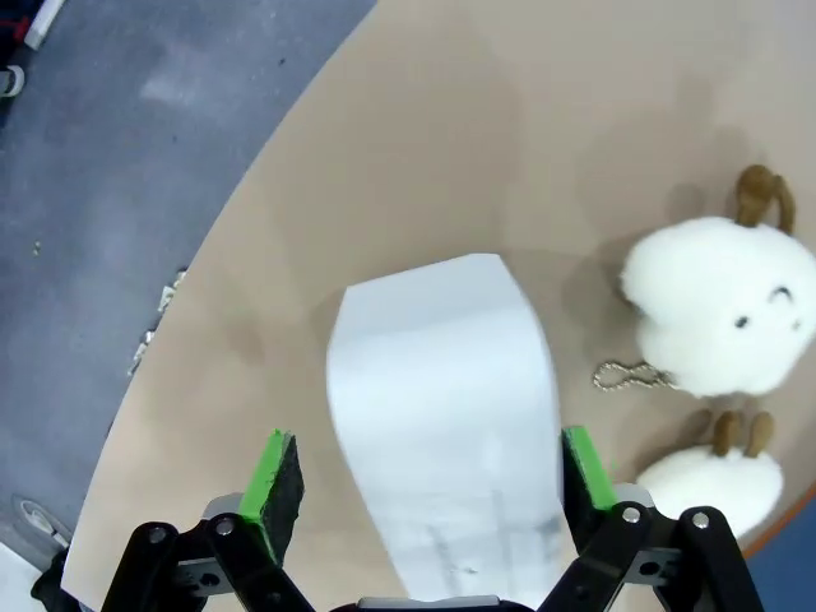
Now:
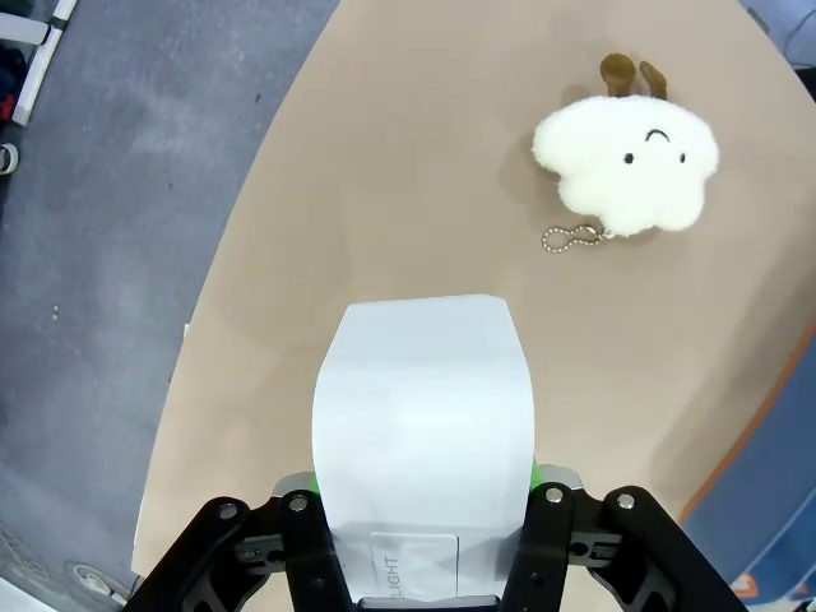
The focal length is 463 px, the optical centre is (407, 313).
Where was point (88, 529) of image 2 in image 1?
[40, 469]
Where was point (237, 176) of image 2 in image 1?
[246, 140]
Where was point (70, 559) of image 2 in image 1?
[18, 493]
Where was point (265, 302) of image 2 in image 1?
[224, 389]
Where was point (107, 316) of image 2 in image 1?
[88, 262]
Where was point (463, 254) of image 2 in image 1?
hidden
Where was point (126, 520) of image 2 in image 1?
[79, 467]
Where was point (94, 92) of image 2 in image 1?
[113, 26]
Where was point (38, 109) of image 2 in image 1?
[53, 34]
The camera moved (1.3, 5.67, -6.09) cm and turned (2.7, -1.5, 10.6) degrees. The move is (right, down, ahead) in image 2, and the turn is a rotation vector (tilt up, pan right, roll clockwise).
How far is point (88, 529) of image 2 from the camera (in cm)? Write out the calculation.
In image 1: (40, 469)
Lens distortion: too large to triangulate
Estimated depth ≈ 134.5 cm
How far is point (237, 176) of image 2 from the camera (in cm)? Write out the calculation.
In image 1: (246, 140)
Lens distortion: too large to triangulate
Estimated depth ≈ 98.5 cm
